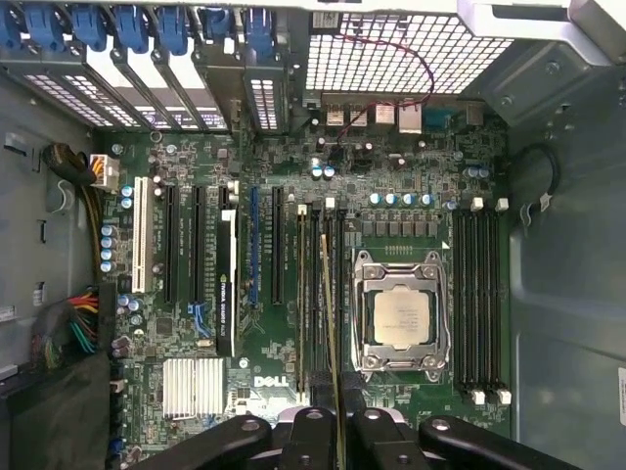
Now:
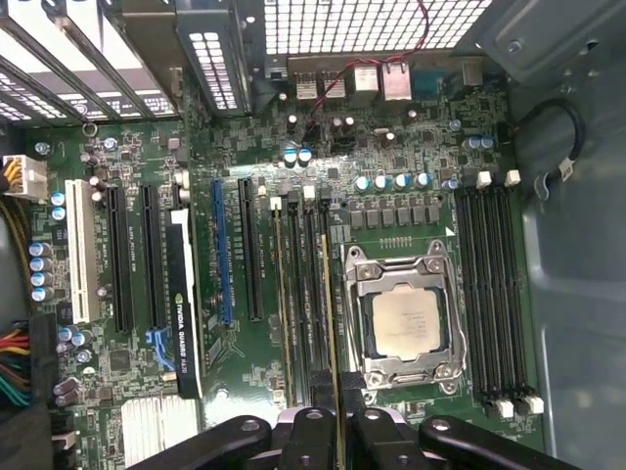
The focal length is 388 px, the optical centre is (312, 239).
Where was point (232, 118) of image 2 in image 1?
[271, 136]
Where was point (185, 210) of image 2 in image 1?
[233, 210]
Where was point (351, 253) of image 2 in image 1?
[360, 255]
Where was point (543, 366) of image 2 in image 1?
[515, 366]
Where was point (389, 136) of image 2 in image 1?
[401, 161]
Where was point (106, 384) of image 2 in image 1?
[151, 344]
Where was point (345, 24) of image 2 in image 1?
[371, 73]
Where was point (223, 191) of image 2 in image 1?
[259, 195]
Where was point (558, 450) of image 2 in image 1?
[522, 439]
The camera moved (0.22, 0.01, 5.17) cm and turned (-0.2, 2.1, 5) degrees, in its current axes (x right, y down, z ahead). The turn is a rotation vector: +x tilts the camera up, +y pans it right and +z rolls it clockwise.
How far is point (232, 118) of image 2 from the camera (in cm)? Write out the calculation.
Same point in image 1: (271, 136)
Lens distortion: small
With the camera's turn undone = (271, 136) rotated by (0.2, -2.1, -5) degrees = (248, 139)
Shift in y = 139 - 118 = 21 px
Pixels from centre = 139 - 239 = -100 px
Depth = (focal length * move down - pixels from centre * move ahead) / shift = (388 * 0.01 - (-100) * 5.17) / 21 = (3.88 - (-517)) / 21 = 520.88 / 21 = 24.8 cm
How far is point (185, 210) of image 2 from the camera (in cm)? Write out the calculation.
Same point in image 1: (233, 210)
Lens distortion: small
With the camera's turn undone = (233, 210) rotated by (0.2, -2.1, -5) degrees = (216, 216)
Shift in x = 216 - 185 = 31 px
Pixels from centre = 216 - 312 = -96 px
Depth = (focal length * move right - pixels from centre * move ahead) / shift = (388 * 0.22 - (-96) * 5.17) / 31 = (85.36 - (-496.32)) / 31 = 581.68 / 31 = 18.8 cm
